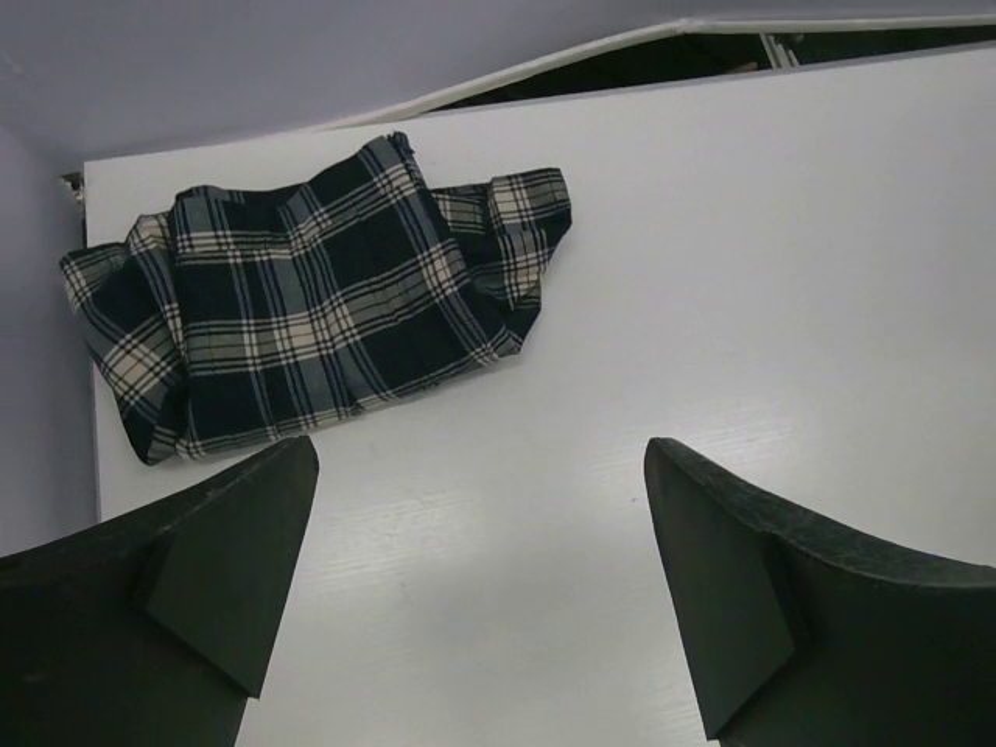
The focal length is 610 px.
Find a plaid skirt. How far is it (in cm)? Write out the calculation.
Pixel: (313, 312)
Opposite edges: (93, 352), (570, 221)
Apparent size = sqrt((570 - 93)^2 + (352 - 221)^2) = 495 px
Real size ≈ 37.3 cm
Depth = focal length * real size / apparent size = 610 * 37.3 / 495 = 46.0 cm
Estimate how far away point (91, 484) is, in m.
0.46
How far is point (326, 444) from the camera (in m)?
0.47
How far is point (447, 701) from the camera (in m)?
0.43
